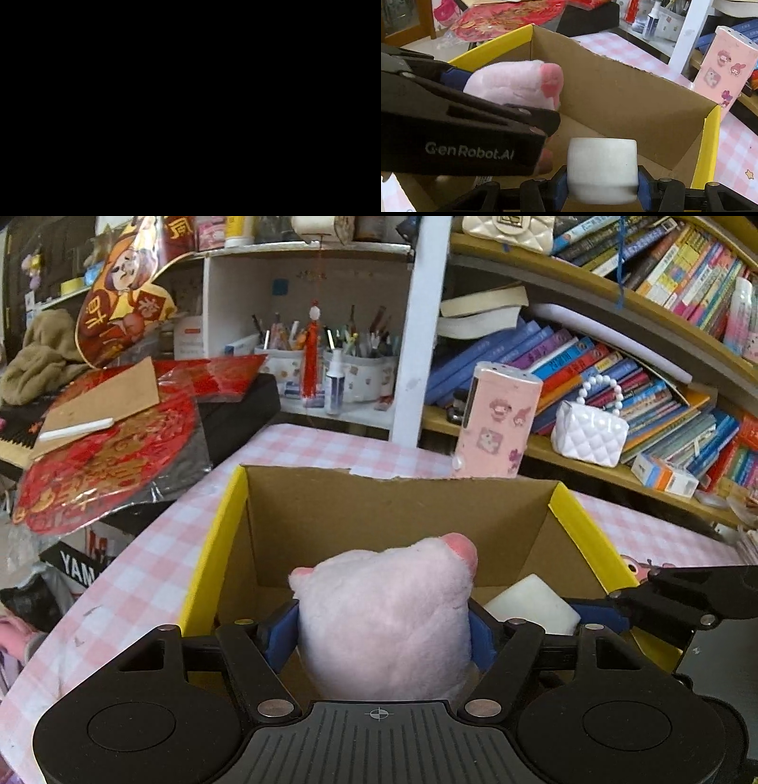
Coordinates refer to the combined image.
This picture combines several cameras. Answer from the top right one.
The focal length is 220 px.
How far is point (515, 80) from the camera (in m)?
0.121
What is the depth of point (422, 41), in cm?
169.6
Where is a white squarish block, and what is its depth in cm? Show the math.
Pixel: (603, 163)
Opposite edges: (566, 171), (638, 171)
Size in the image = 638 - 566 = 72 px
Physical size ≈ 4.0 cm
Distance = focal length * physical size / size in the image = 220 * 4.0 / 72 = 12.2 cm
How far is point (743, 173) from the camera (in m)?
0.290
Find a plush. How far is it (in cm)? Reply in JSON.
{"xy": [515, 84], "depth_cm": 12.1}
